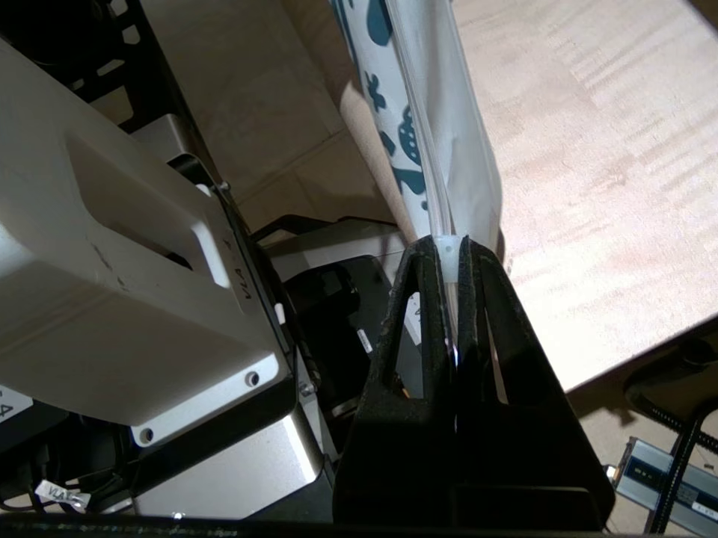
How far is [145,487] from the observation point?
1.254 ft

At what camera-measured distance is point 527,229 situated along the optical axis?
25.7 cm

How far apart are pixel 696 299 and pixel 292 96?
49.67 inches

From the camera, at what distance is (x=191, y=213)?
0.387m

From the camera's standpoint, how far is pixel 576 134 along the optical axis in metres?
0.262

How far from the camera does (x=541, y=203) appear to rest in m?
0.258

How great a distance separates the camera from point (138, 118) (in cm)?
50.0

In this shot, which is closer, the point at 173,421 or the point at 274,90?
the point at 173,421

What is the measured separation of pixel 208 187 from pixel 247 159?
2.942 feet

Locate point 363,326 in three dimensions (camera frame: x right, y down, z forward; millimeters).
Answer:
(9, 97, 822)

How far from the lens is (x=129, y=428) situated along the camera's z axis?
406 mm

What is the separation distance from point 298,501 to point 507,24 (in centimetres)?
35.0

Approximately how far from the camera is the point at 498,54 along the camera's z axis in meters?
0.290

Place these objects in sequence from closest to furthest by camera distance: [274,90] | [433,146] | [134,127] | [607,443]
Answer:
[433,146]
[134,127]
[607,443]
[274,90]

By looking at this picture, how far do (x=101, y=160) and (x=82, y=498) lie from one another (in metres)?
0.270

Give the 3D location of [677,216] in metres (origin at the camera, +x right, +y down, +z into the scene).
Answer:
(0.165, -0.027, 0.234)

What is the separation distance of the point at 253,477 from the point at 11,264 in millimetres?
230

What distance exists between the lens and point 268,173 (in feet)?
4.226

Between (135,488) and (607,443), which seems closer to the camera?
(135,488)

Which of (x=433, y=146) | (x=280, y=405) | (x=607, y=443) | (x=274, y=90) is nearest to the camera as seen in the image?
(x=433, y=146)

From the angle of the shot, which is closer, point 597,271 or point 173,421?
point 597,271

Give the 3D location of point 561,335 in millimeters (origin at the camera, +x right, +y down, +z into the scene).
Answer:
(104, 34, 238)

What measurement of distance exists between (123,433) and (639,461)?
81.2 cm
